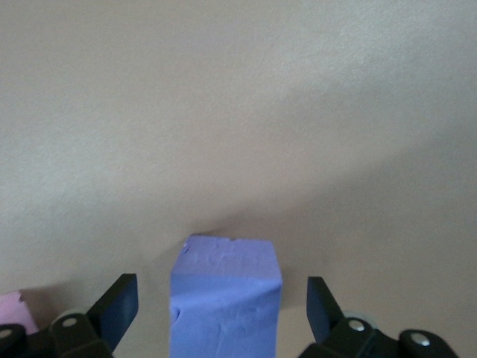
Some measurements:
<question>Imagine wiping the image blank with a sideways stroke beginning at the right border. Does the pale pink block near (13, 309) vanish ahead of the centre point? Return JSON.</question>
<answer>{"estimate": "no"}</answer>
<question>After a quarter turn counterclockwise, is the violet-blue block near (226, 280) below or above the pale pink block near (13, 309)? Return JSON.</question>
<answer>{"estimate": "above"}</answer>
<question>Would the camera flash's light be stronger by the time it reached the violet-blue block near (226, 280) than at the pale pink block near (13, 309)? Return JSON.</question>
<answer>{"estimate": "yes"}</answer>
